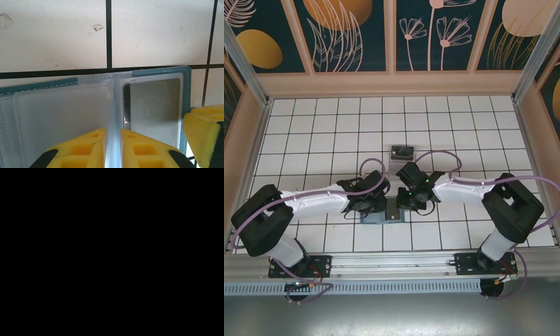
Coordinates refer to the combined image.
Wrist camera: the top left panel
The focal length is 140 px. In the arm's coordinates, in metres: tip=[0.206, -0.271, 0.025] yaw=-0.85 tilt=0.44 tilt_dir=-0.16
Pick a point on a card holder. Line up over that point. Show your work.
Card holder: at (157, 72)
Spot straight below the gripper: (107, 126)
Error right in the picture: about 0.043 m
Error up in the picture: about 0.040 m
Picture right, in the arm's axes = (cos(yaw), sin(yaw)) = (cos(-0.85), sin(-0.85)) = (0.660, -0.751)
Picture up, in the arm's axes = (-sin(yaw), cos(yaw)) = (0.751, 0.660)
Move = error right * picture right + error up * picture up = 0.043 * (0.660, -0.751) + 0.040 * (0.751, 0.660) = (0.058, -0.006) m
Goal = tip + move = (0.206, -0.271) + (0.058, -0.006) = (0.264, -0.277) m
Distance to move = sqrt(0.058^2 + (-0.006)^2) = 0.058 m
Lined up already (within 0.02 m)? 0.058 >= 0.02, so no
